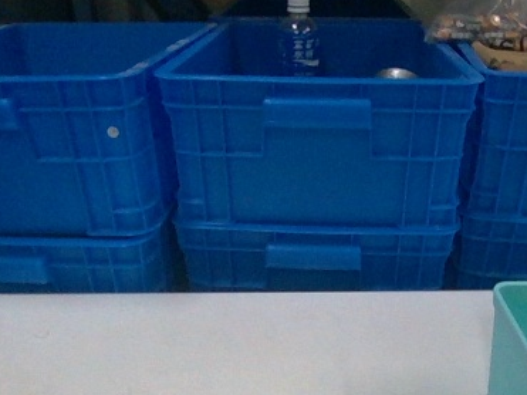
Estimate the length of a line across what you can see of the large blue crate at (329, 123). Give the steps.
Physical span: about 29.0 cm
Edge pixels: (172, 123), (466, 123)
Span in the image = 466 - 172 = 294 px
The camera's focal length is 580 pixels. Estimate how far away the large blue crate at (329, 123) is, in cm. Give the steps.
Depth = focal length * physical span / span in the image = 580 * 29.0 / 294 = 57.2 cm
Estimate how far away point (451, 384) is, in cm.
48.0
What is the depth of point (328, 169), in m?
0.587
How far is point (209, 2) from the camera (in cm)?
133.5
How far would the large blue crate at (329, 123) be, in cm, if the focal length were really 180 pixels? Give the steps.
Depth = focal length * physical span / span in the image = 180 * 29.0 / 294 = 17.8 cm
